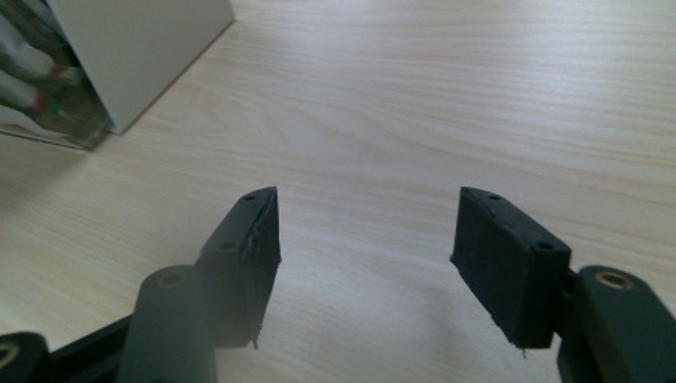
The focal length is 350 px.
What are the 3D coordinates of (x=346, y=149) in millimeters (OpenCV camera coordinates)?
(5, -22, 179)

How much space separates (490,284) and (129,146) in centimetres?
20.3

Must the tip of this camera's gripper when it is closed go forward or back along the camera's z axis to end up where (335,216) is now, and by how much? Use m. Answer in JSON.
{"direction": "forward", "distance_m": 0.046}

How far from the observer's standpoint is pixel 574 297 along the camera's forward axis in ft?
0.21

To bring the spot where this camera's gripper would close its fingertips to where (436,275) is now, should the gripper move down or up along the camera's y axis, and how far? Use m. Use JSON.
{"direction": "down", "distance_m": 0.027}

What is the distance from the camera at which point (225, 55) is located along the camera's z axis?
0.787ft

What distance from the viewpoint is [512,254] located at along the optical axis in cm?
7.4

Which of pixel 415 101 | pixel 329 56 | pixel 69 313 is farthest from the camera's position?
pixel 329 56

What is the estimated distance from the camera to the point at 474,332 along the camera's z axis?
0.412 ft

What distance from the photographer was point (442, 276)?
138 mm

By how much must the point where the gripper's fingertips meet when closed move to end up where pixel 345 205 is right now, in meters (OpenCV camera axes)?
(-0.005, 0.000, 0.049)

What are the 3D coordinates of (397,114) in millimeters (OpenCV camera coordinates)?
(33, -42, 188)

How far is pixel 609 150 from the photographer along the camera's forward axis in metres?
0.16

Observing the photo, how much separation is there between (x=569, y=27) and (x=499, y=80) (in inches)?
2.56

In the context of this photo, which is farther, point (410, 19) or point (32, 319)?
point (410, 19)

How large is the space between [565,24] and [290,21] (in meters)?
0.18

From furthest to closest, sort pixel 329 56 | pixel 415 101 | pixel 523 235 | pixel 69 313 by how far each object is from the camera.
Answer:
pixel 329 56
pixel 415 101
pixel 69 313
pixel 523 235

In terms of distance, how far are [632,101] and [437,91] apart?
0.308 ft

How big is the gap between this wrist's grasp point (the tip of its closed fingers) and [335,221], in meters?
0.05

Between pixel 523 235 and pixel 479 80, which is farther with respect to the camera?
pixel 479 80

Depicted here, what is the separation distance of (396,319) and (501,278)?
62 mm

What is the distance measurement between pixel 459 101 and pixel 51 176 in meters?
0.23

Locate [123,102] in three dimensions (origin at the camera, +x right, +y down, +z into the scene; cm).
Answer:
(-12.5, -5.1, 20.1)

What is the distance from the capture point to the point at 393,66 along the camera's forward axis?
8.28 inches

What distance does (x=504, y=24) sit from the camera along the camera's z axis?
0.716ft

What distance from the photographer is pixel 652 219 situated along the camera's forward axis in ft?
0.46
